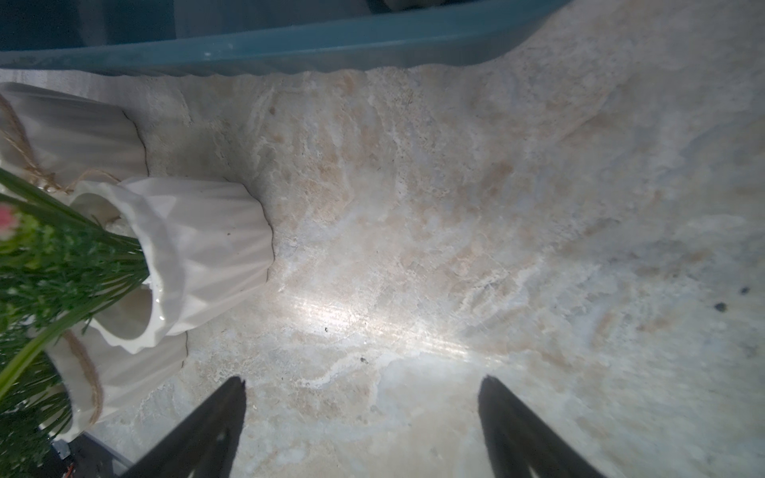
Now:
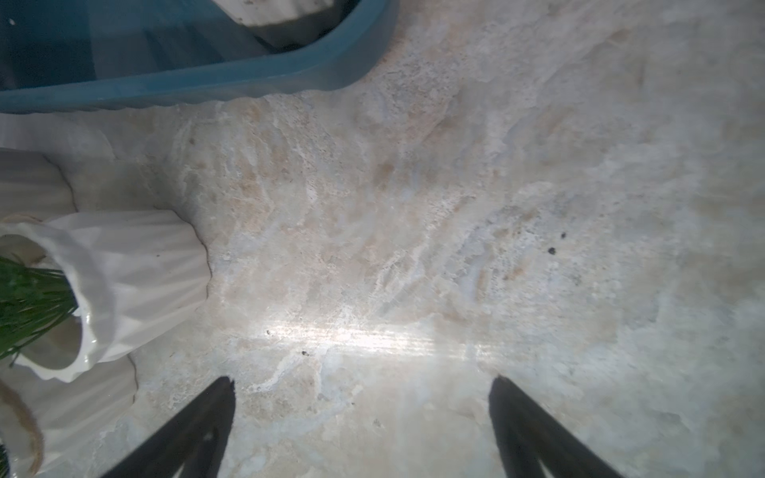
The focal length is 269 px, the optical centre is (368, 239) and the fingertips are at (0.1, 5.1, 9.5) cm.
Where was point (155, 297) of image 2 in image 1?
[222, 278]
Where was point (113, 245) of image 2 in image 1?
[188, 218]
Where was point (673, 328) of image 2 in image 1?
out of view
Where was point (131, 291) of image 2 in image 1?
[201, 270]
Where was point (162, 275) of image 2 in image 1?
[231, 256]
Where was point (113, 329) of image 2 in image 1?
[180, 308]
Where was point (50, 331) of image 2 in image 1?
[121, 299]
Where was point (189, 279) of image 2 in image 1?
[254, 261]
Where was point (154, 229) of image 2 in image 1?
[226, 204]
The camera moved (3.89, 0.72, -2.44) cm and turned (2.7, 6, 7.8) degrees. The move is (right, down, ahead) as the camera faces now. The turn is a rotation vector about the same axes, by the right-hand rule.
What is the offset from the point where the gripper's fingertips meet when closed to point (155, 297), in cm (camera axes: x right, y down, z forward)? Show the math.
Same point in image 1: (222, 278)
Lens distortion: small
Corrected for the turn = (222, 278) rotated by (-2.7, -6, -7.8) degrees = (190, 317)
Parallax in x = 190 - 155 = 35 px
Pixels from centre = 190 - 368 = -178 px
Depth = (focal length · move right - pixels from centre · move ahead) / parallax = (269 · 3.89 - (-178) · (-2.44)) / 35 = (1046.41 - 434.32) / 35 = 612.09 / 35 = 17.5 cm
Right of the camera ≈ -13.8 cm
Down from the camera ≈ 3.5 cm
From the fingertips = (right, down, depth) - fingertips = (-13.8, 3.5, 17.5) - (0.1, 5.1, 9.5) = (-13.9, -1.6, 8.0) cm
If I closed now, would that point be between the fingertips? no
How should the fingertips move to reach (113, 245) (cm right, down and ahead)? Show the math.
Same point in image 1: (188, 218)
Lens distortion: small
Corrected for the turn = (188, 218) rotated by (-2.7, -6, -7.8) degrees = (144, 258)
Parallax in x = 144 - 113 = 31 px
Pixels from centre = 144 - 368 = -224 px
Depth = (focal length · move right - pixels from centre · move ahead) / parallax = (269 · 3.89 - (-224) · (-2.44)) / 31 = (1046.41 - 546.56) / 31 = 499.85 / 31 = 16.1 cm
Right of the camera = (x - centre x) · depth / focal length = (113 - 368) · 16.1 / 269 = -15.3 cm
Down from the camera = (y - centre y) · depth / focal length = (245 - 239) · 16.1 / 269 = 0.4 cm
From the fingertips = (right, down, depth) - fingertips = (-15.3, 0.4, 16.1) - (0.1, 5.1, 9.5) = (-15.4, -4.7, 6.6) cm
If I closed now, would that point be between the fingertips? no
